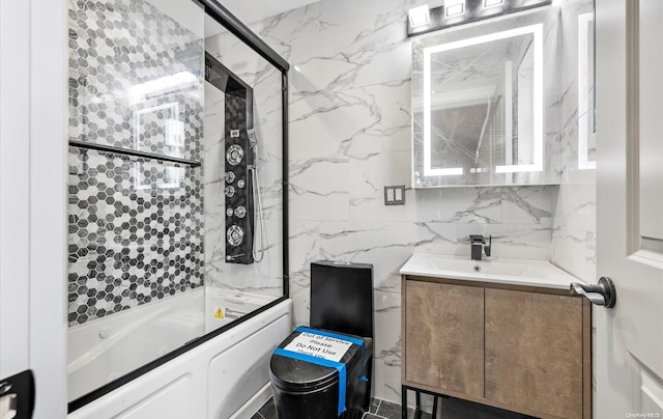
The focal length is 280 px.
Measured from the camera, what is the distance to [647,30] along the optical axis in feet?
1.61

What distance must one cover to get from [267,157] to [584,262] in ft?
6.29

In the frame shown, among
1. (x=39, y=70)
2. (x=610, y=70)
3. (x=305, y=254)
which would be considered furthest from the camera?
(x=305, y=254)

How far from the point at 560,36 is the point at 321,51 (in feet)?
4.53

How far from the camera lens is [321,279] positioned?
1.77 m

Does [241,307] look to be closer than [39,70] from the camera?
No

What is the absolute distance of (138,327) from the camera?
1.37m

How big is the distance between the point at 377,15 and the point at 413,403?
2.47 metres

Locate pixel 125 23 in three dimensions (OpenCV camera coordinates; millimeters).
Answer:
(-991, -897, 1350)

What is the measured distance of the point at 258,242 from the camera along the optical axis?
85.7 inches

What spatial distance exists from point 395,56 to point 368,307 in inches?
62.1

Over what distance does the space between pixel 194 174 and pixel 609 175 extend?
1.75 metres

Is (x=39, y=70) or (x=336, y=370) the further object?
(x=336, y=370)

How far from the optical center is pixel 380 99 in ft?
6.00

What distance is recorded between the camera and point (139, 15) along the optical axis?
4.59ft

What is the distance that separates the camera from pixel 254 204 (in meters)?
2.14

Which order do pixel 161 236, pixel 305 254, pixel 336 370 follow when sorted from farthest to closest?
pixel 305 254 → pixel 161 236 → pixel 336 370

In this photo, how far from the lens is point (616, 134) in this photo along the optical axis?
580 millimetres

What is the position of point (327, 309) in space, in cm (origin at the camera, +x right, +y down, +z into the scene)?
(-2, 63, 175)

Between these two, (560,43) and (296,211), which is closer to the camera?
(560,43)

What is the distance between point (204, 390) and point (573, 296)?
167 centimetres

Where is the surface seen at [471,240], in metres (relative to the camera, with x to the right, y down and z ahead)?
(0.78, 0.17, 1.56)

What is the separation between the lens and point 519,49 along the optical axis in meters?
1.49
